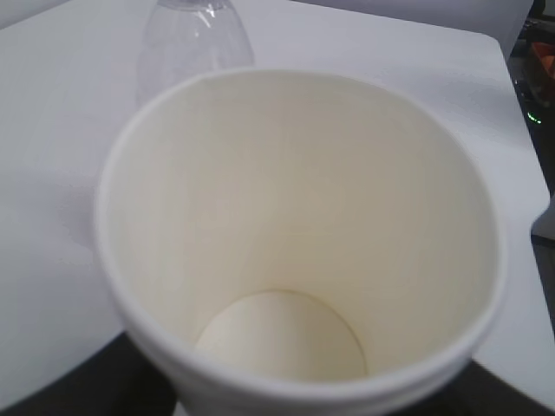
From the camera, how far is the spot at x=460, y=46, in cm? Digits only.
57.1

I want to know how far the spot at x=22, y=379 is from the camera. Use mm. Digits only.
192

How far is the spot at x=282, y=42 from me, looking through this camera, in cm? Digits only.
52.8

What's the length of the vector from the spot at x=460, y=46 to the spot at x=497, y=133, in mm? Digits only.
226

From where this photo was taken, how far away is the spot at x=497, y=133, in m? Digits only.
0.398

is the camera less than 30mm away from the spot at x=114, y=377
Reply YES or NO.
NO.

